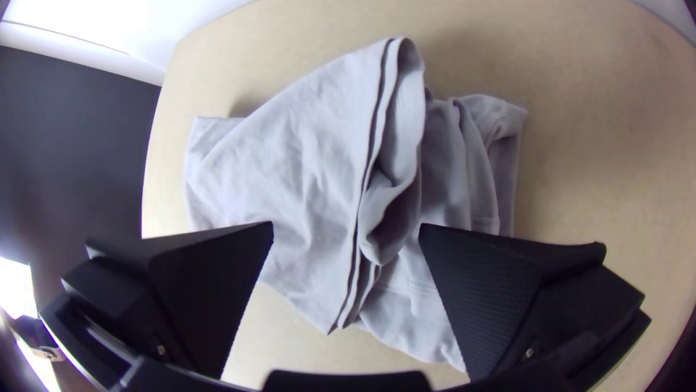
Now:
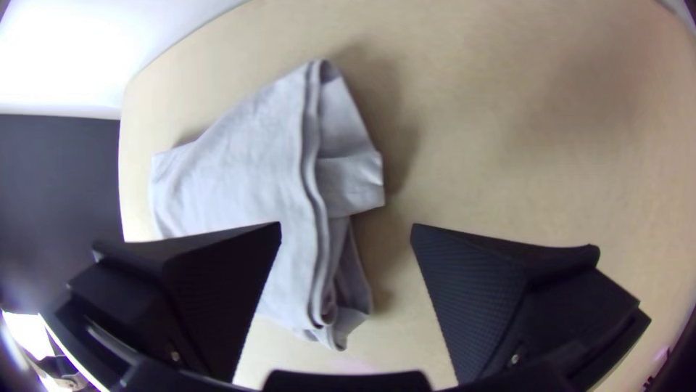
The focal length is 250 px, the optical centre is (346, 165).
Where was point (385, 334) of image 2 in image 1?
hidden
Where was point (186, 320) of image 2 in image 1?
on the gripper
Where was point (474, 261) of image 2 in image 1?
on the gripper
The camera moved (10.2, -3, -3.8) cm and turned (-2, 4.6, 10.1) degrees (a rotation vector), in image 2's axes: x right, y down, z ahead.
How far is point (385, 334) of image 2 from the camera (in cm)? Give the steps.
Same point in image 1: hidden, so can't triangulate
Estimated depth: about 17.1 cm
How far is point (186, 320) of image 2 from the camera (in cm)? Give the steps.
Same point in image 1: it moves with the camera, so can't triangulate
Estimated depth: about 4.8 cm
